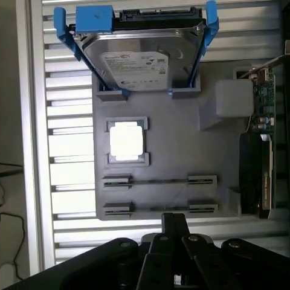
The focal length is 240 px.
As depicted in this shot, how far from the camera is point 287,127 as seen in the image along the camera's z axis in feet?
0.982

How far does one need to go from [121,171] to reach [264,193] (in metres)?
0.177

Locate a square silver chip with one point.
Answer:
[127, 142]

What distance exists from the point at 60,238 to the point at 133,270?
0.276 meters

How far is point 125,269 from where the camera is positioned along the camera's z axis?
9.5cm

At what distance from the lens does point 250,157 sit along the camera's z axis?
0.260 meters

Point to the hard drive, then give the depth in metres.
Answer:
[141,60], 0.218 metres

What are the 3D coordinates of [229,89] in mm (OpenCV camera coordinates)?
(64, -43, 179)

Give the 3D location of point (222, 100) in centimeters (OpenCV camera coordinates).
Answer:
(5.9, -3.4, 18.0)

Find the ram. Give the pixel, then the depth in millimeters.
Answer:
(158,208), 318 millimeters

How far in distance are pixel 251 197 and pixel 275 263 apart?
0.187m

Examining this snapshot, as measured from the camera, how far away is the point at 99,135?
0.326 meters

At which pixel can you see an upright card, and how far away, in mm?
(257, 175), 246 mm

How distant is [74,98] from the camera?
33.9 centimetres

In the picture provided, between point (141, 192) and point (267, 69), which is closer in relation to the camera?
point (267, 69)

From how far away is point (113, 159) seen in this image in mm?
314

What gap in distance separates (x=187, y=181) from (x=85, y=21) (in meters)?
0.210

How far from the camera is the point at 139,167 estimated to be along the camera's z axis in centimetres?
32.0

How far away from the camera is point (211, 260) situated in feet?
0.278

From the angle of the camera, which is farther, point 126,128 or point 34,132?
point 34,132

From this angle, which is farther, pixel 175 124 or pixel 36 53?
pixel 36 53

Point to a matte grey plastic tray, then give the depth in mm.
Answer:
[204, 151], 314 mm
